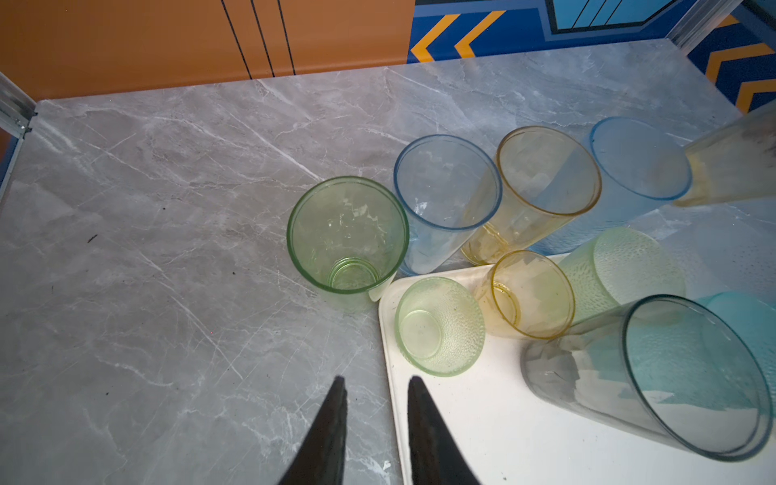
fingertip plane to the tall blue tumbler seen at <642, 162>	18.7 cm.
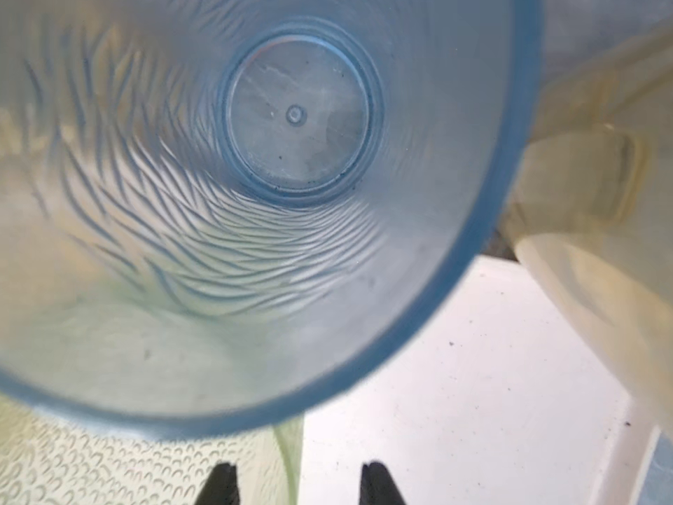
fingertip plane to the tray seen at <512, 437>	7.3 cm.
